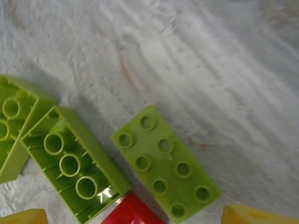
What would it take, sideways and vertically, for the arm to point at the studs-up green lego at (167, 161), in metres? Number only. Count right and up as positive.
(0.019, 0.001)

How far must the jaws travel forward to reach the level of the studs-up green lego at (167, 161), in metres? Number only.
0.040

